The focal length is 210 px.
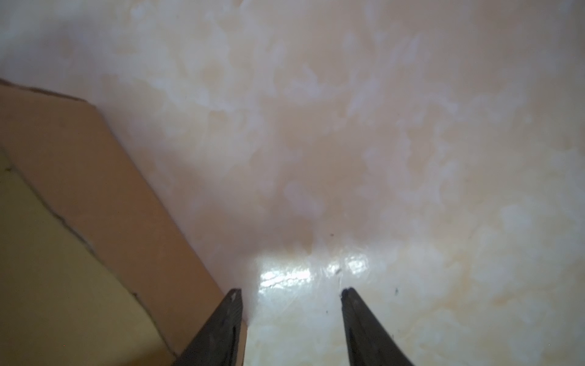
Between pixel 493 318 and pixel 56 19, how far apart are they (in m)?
0.302

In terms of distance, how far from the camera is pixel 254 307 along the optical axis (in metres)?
0.130

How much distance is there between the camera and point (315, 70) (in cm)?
11.0

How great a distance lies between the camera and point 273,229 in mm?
123

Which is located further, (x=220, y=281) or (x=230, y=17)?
(x=220, y=281)

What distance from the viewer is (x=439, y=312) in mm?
134

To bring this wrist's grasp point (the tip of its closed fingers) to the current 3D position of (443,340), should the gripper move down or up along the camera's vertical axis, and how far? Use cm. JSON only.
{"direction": "down", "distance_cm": 4.8}

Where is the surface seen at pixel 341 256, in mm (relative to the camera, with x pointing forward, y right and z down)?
(126, 31, 42)

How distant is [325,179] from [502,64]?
0.371 ft

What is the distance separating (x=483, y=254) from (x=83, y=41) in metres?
0.254

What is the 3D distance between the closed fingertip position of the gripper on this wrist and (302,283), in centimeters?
3.6

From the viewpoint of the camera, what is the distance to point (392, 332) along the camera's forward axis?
0.135 m

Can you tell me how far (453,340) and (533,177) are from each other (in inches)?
4.30

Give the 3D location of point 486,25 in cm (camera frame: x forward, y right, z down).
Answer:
(10.9, 10.5, -7.9)

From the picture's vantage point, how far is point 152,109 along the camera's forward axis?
111mm

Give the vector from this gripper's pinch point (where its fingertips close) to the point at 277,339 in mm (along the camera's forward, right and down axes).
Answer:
(39, -7, 45)

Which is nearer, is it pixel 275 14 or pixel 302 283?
pixel 275 14

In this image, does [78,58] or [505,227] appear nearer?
[78,58]

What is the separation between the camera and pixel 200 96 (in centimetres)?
11.1

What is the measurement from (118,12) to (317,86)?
107 mm

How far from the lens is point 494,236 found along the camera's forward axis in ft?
0.417

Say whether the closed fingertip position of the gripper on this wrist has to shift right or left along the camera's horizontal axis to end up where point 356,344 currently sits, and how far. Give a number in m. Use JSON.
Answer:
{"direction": "right", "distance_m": 0.026}

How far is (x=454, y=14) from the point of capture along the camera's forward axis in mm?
108

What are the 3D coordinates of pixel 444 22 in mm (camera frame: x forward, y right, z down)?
(109, 81, -80)

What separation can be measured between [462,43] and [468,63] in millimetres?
11
